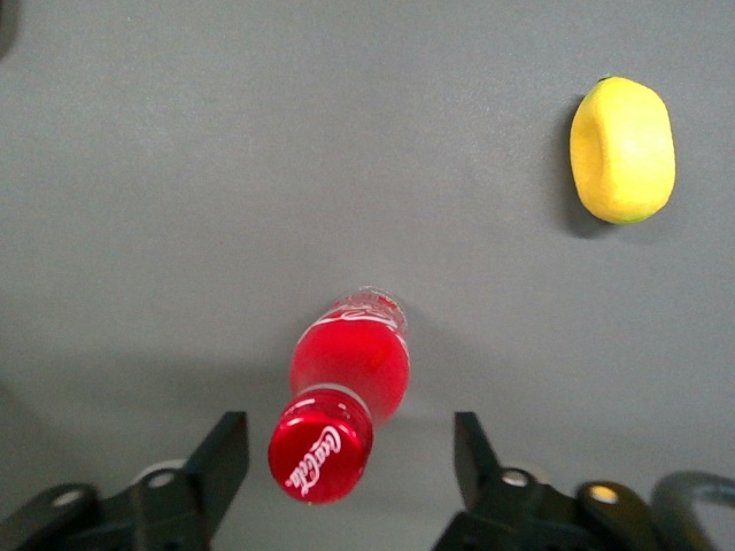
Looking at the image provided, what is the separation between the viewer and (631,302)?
0.959ft

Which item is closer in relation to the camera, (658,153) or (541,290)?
(658,153)

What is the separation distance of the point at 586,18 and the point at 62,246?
0.383 meters

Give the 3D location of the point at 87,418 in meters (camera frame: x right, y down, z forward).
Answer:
(-0.205, 0.103, 0.315)

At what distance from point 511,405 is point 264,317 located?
179 mm

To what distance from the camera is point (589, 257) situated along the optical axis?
0.956 ft

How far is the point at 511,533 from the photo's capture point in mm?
79

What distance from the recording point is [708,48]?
0.914 feet

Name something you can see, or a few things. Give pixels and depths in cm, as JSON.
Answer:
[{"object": "red cap", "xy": [320, 447], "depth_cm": 11.2}]

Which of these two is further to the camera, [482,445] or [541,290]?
[541,290]

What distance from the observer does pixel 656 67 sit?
28.1 centimetres

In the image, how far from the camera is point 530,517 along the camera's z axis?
88 mm

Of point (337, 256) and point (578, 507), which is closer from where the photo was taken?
point (578, 507)

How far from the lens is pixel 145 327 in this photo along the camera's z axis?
1.011 ft

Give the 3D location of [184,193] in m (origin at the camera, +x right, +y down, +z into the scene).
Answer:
(-0.128, -0.056, 0.300)

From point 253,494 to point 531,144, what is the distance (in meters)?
0.308

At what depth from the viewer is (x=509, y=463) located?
0.997ft

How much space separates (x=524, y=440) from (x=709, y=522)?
0.453 ft
